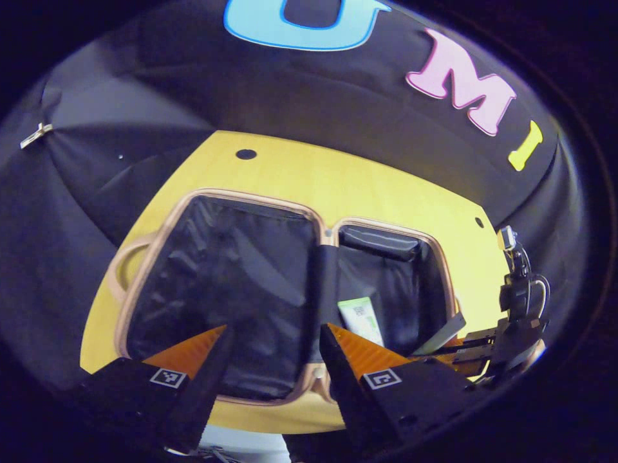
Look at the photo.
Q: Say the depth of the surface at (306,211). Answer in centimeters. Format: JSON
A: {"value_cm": 31.2}
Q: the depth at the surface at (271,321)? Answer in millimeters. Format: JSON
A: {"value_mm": 232}
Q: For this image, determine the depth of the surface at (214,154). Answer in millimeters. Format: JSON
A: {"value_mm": 455}
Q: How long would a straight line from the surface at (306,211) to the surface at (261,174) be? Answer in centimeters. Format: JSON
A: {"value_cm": 19.7}
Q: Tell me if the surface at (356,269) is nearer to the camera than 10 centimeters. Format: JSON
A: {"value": false}
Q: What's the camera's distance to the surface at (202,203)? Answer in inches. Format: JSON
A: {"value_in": 11.4}
